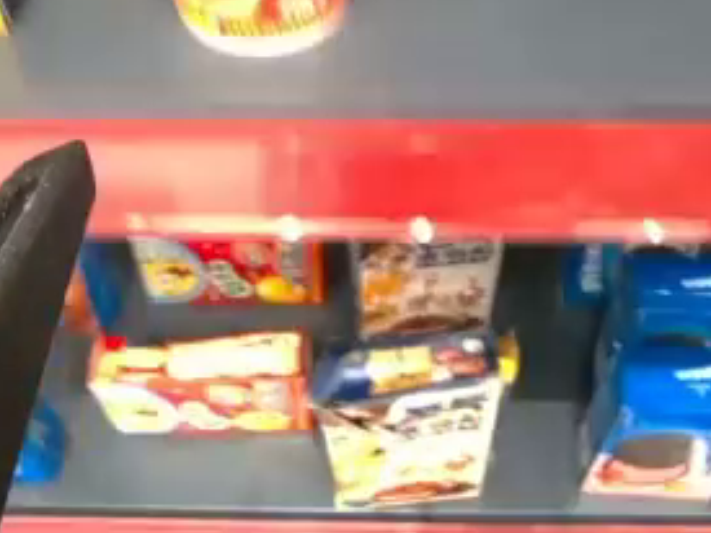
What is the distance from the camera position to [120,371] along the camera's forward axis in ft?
1.943

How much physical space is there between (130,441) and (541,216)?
1.493 feet

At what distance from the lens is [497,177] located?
11.40 inches

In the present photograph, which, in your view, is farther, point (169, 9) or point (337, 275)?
point (337, 275)

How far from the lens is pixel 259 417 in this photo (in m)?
0.634

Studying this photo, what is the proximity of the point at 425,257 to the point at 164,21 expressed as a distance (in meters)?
0.335

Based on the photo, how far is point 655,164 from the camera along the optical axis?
0.944 feet

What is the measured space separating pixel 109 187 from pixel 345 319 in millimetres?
420

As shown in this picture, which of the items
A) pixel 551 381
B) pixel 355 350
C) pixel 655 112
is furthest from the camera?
pixel 551 381

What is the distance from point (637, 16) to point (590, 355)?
0.424 metres

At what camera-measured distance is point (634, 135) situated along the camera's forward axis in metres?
0.283

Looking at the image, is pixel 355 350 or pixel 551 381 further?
pixel 551 381

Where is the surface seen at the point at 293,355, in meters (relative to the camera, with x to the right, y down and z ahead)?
(-0.043, 0.062, 0.593)

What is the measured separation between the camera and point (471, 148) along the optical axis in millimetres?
285

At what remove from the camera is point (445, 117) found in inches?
11.14

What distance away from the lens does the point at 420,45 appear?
0.297 m

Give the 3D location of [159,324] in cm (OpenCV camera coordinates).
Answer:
(-16.3, 4.8, 70.7)

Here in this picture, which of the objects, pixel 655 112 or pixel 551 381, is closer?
pixel 655 112

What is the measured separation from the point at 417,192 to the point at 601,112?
0.067m

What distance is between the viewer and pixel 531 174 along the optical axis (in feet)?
0.948

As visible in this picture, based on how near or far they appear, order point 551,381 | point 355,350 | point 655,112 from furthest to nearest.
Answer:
1. point 551,381
2. point 355,350
3. point 655,112

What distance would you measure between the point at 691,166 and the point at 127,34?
0.674 ft

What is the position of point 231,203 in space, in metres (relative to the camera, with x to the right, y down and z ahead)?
(-0.044, -0.023, 0.299)
